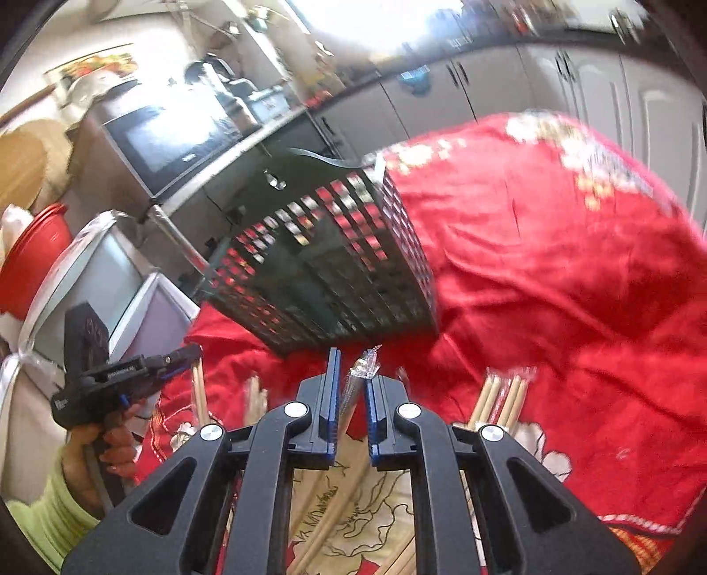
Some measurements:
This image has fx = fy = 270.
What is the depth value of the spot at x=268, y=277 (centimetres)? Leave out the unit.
19.4

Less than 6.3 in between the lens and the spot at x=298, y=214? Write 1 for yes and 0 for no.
0

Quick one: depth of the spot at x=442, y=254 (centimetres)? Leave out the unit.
25.4

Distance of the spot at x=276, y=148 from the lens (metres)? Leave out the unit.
1.452

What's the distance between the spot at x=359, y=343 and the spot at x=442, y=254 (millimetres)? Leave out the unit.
117

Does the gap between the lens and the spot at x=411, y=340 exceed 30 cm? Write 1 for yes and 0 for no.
0

